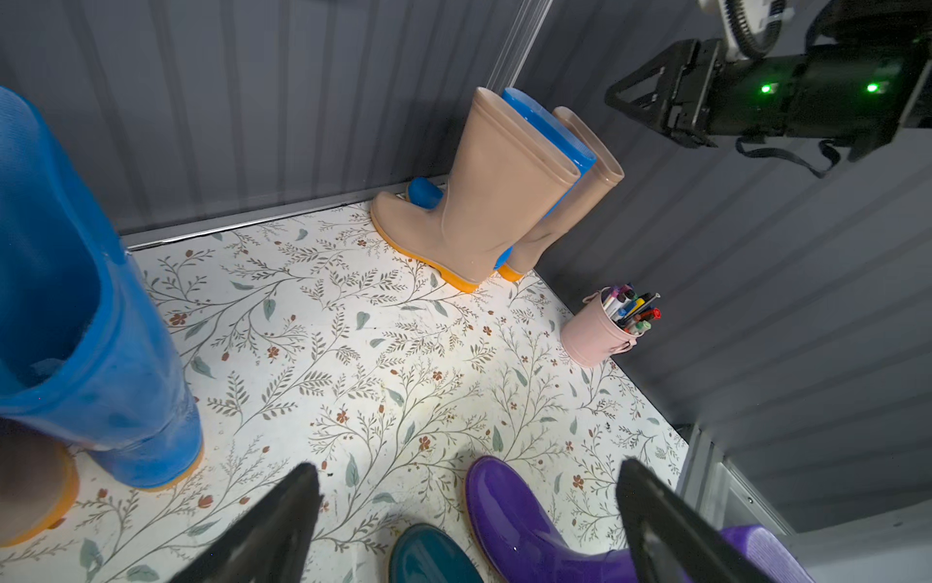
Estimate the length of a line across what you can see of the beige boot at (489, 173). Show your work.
Actual size ≈ 27.3 cm
Edge pixels: (413, 257), (532, 127)
Size in the image = √((532 − 413)² + (257 − 127)²) = 176 px
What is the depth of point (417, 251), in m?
0.563
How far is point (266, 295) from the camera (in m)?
0.432
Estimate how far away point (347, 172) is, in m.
0.599
